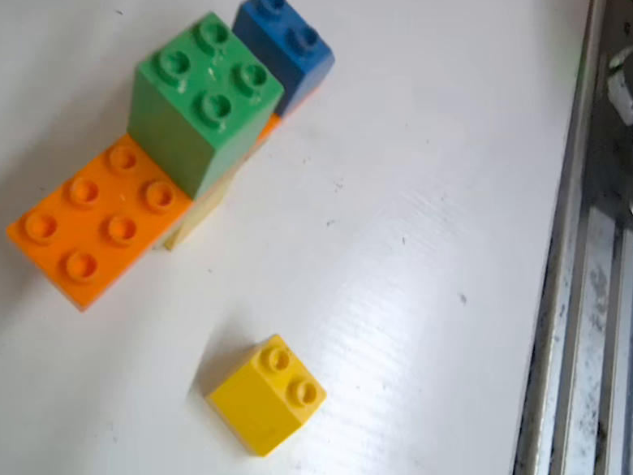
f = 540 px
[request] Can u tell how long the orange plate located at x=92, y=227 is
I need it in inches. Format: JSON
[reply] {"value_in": 1.9}
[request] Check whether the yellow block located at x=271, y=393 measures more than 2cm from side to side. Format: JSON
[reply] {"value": true}
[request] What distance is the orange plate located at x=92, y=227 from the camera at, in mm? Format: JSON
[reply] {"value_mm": 170}
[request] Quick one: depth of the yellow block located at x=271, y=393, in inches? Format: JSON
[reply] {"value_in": 8.2}
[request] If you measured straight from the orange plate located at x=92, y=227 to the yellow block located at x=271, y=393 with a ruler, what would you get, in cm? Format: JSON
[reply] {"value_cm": 8.7}
